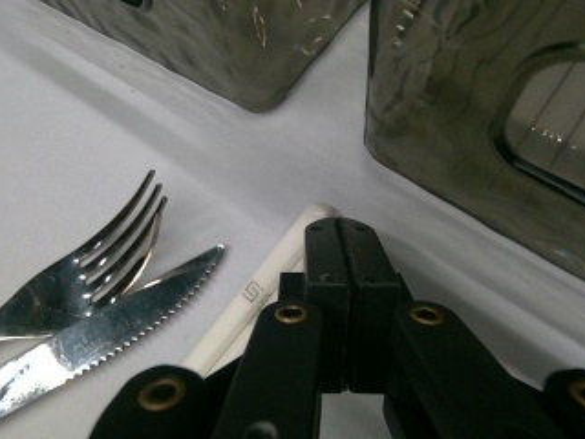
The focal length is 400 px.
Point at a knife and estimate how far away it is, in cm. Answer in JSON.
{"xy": [97, 337], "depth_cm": 11.2}
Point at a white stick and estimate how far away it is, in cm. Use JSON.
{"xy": [240, 311], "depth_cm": 11.2}
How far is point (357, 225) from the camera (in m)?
0.091
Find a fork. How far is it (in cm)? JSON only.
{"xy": [81, 282], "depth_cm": 11.9}
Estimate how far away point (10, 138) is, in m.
0.151
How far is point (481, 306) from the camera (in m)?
0.104
